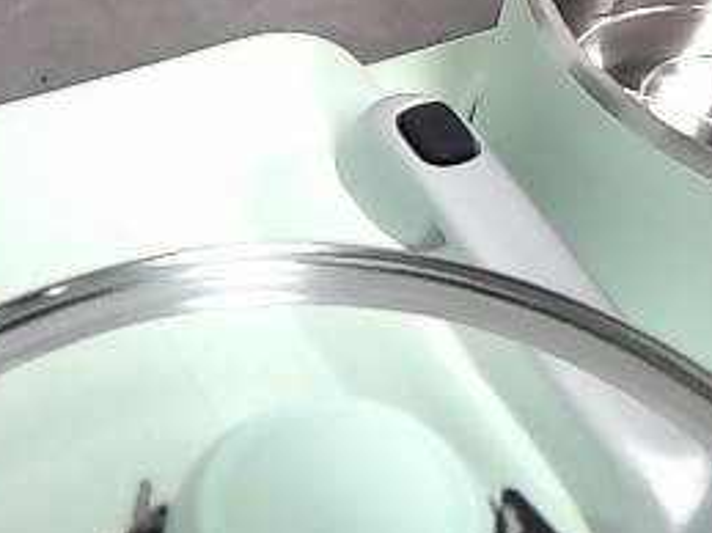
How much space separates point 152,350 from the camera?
304mm

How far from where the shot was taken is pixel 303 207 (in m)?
0.338

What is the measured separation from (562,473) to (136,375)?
104 mm

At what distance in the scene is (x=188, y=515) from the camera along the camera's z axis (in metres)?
0.103

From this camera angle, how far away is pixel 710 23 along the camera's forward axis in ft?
1.341

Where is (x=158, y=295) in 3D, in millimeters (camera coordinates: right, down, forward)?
(-29, 4, 180)

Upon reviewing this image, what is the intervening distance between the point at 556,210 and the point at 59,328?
0.193m

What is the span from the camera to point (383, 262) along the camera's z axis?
0.612 feet

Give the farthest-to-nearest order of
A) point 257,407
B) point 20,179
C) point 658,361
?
point 20,179, point 257,407, point 658,361

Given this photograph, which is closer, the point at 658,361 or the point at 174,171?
the point at 658,361

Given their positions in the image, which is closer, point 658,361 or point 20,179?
point 658,361

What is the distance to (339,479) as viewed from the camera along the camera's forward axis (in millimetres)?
106

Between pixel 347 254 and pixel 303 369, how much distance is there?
12.4 cm

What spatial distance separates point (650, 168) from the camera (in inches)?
12.11

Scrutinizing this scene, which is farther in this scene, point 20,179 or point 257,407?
point 20,179

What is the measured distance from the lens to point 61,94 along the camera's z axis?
13.87 inches

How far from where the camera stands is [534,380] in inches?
12.02

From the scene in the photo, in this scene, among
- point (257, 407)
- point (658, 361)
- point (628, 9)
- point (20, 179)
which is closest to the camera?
point (658, 361)

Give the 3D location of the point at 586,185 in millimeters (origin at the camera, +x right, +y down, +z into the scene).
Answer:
(60, -21, 326)

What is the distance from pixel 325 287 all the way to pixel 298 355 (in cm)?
12.5

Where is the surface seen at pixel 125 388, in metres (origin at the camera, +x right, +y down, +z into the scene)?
(-0.055, 0.029, 0.296)

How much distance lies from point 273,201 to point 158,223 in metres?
0.032

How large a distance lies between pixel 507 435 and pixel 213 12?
0.878ft
